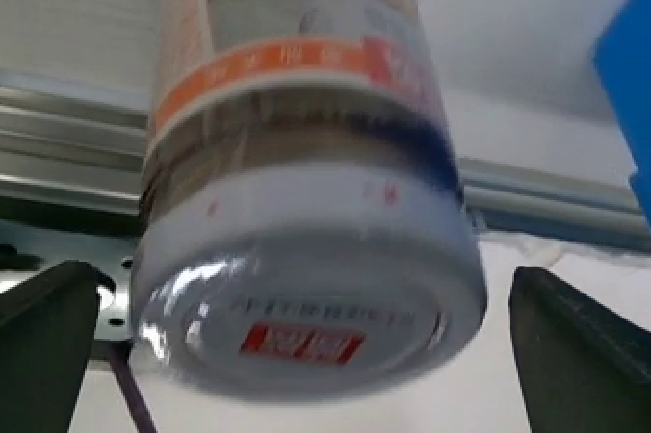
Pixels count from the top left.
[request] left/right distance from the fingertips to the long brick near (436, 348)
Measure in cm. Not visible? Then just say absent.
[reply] absent
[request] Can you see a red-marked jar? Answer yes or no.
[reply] yes
